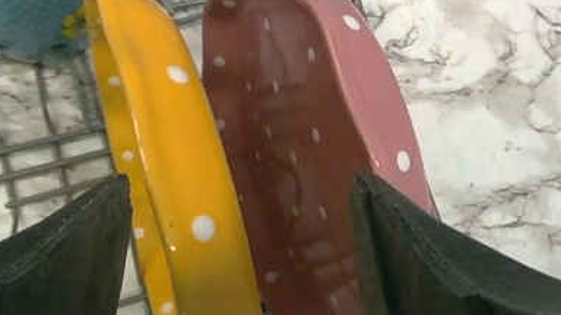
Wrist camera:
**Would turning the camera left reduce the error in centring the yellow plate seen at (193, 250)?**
Yes.

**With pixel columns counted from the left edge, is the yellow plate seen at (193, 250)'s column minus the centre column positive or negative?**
Negative.

